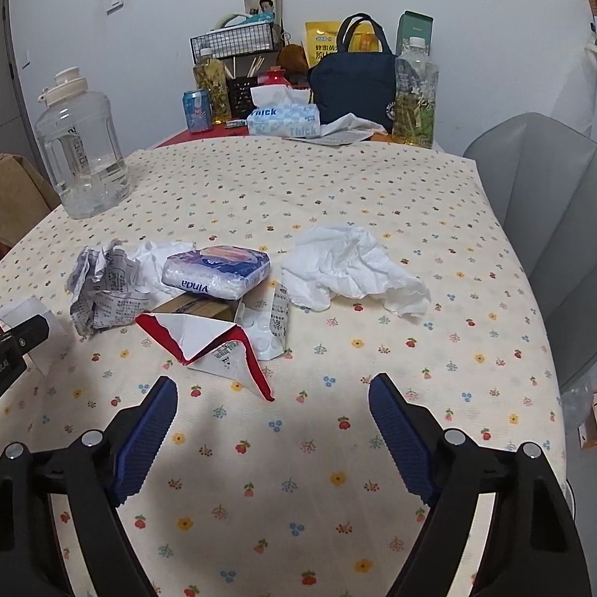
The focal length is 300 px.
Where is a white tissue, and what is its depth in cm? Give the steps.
Location: (332, 260)
Edge pixels: (354, 298), (359, 227)
Apparent size = √((359 - 354)² + (298 - 227)²) = 71 px
Actual size ≈ 4.7 cm
Distance = focal length · actual size / apparent size = 300 · 4.7 / 71 = 19.9 cm
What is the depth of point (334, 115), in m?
0.55
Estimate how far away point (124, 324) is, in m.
0.21
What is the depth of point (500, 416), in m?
0.13
